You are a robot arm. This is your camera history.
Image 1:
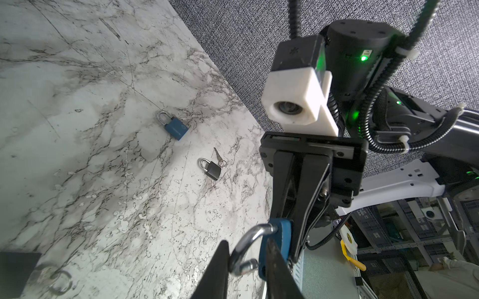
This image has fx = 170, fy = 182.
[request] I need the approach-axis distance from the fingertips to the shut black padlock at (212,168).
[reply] 9.8 inches
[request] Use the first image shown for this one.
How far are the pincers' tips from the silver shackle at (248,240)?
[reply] 0.4 inches
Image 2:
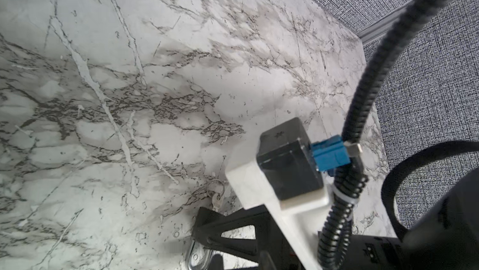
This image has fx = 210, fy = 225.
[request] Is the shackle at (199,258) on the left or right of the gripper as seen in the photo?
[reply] left
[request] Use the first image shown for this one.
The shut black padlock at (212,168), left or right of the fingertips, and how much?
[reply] 2.7 inches to the left
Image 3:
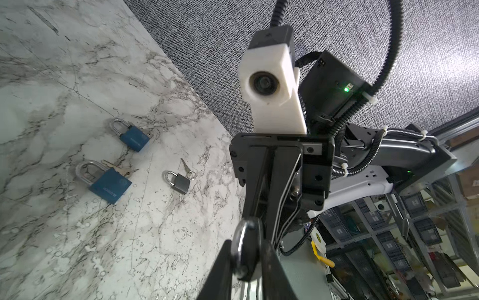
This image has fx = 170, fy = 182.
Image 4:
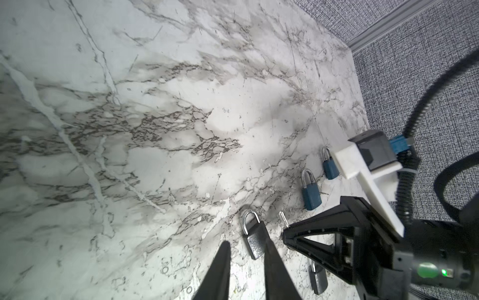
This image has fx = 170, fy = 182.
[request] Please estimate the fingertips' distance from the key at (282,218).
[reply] 6.4 inches
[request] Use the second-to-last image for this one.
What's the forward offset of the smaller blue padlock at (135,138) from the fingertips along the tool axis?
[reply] 8.4 inches
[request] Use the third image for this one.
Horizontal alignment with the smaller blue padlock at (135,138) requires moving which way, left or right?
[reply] left
